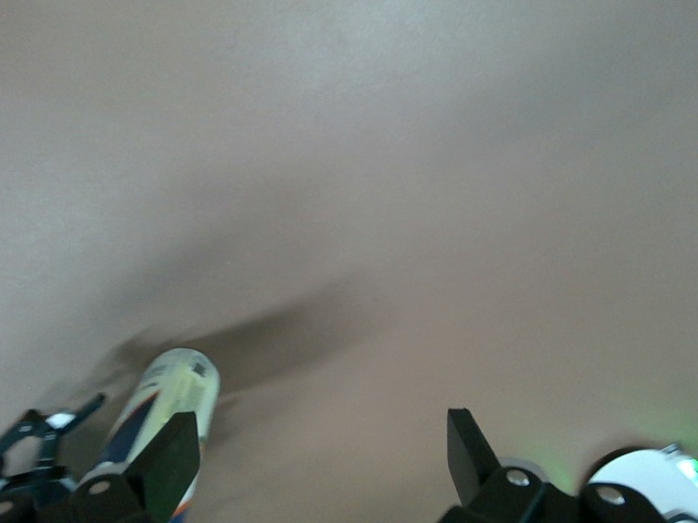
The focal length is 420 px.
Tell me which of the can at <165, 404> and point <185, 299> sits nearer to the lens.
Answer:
can at <165, 404>
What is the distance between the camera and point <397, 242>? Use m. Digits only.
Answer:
0.437
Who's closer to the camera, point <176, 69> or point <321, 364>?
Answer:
point <176, 69>
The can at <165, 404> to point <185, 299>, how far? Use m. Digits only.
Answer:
0.109
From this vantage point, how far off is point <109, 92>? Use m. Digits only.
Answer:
0.354
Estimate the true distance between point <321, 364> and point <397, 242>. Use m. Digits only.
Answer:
0.161
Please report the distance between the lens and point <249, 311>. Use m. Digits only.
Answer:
0.438
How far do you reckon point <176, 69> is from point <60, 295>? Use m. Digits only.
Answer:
0.242
